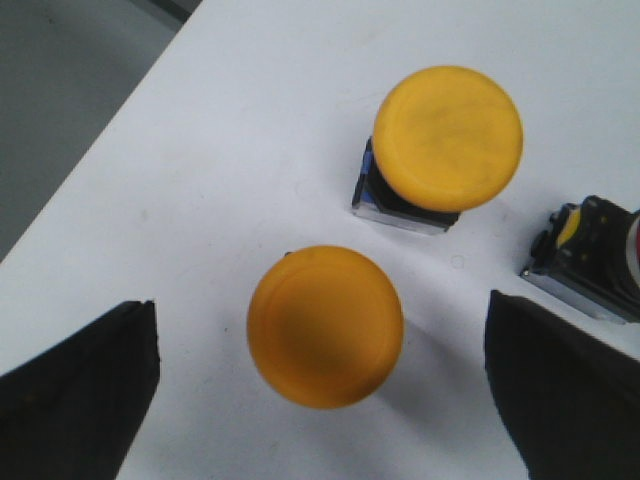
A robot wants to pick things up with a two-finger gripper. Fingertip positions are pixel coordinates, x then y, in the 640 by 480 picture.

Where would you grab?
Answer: [[347, 106], [505, 226]]

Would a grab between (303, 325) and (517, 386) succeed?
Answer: No

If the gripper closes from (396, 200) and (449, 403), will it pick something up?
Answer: No

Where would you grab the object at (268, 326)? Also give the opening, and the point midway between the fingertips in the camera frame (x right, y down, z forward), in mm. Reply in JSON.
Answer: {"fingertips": [[220, 321], [427, 316]], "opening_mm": 61, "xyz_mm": [1, 30, 145]}

